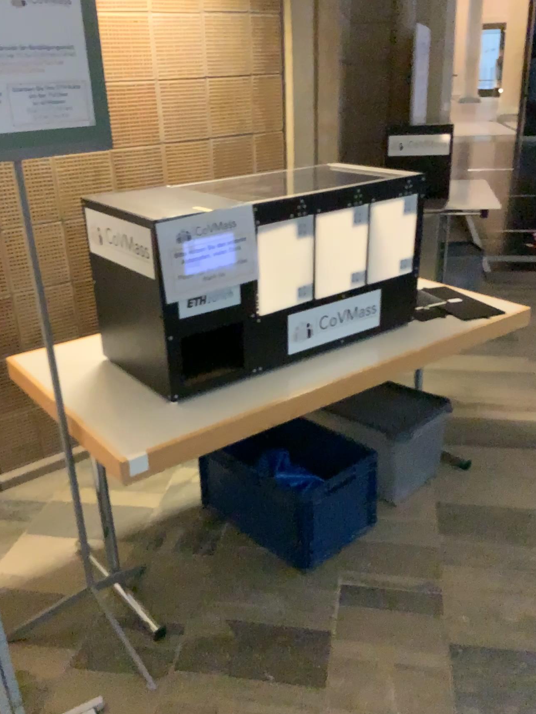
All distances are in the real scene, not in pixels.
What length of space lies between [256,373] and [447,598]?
955 millimetres

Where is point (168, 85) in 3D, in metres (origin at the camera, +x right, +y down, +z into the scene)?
(-0.42, -1.14, 2.83)

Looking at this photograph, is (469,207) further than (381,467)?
Yes

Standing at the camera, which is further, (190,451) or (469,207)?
(469,207)

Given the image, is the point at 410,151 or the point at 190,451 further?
the point at 410,151

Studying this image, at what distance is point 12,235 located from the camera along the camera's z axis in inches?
99.1

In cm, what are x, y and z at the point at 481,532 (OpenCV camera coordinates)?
(78, 64, 244)

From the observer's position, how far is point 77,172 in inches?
107

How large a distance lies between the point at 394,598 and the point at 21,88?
1806 mm

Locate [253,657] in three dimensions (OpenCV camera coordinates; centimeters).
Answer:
(-4, 88, 195)

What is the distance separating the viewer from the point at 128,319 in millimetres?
1939

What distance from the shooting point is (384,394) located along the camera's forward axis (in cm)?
273

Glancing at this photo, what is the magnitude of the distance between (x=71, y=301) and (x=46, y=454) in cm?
72

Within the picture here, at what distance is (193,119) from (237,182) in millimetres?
920

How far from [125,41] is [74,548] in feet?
6.44

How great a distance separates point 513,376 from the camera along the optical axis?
3.66 m

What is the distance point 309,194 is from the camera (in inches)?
78.5

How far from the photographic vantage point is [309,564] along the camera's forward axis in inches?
90.1

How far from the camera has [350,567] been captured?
2.31 metres

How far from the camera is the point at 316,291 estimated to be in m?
2.07

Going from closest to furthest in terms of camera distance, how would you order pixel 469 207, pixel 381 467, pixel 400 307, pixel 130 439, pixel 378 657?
pixel 130 439, pixel 378 657, pixel 400 307, pixel 381 467, pixel 469 207

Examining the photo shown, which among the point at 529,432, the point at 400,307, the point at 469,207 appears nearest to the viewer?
the point at 400,307

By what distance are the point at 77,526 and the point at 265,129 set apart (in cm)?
213
